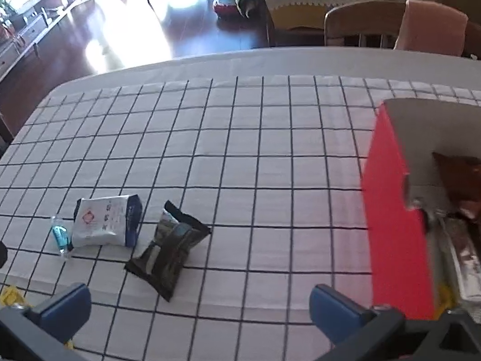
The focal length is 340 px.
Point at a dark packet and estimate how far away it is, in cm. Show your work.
Location: (170, 255)
Edge pixels: (147, 283), (191, 215)
Size in the image = √((191 − 147)² + (283 − 215)²) = 81 px
True size ≈ 7.4 cm
Depth = focal length × true size ÷ size in the image = 340 × 7.4 ÷ 81 = 31.1 cm
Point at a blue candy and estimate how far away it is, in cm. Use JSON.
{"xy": [59, 237], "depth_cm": 34.6}
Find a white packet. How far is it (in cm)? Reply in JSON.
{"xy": [106, 222], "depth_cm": 34.1}
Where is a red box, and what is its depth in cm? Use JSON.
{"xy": [391, 216], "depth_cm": 22.6}
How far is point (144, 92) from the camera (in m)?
0.50
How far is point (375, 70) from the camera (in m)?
0.44
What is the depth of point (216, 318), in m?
0.28
